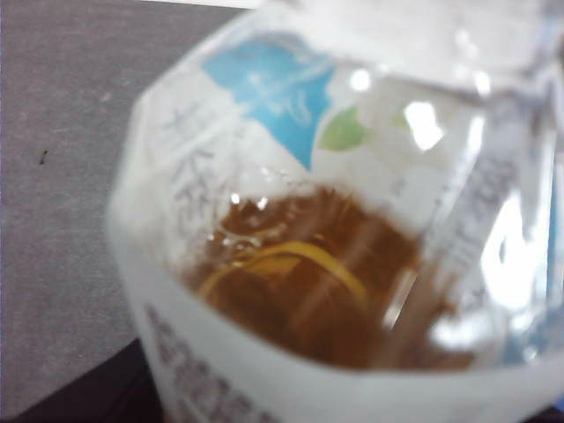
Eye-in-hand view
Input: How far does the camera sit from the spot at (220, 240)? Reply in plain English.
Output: Close to 7.7 inches.
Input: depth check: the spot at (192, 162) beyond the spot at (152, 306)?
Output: yes
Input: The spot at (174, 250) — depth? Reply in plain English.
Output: It's about 8.1 inches away.
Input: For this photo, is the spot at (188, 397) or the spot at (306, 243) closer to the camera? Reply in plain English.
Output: The spot at (188, 397) is closer.
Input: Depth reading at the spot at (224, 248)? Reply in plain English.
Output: The camera is 7.4 inches from the spot at (224, 248).
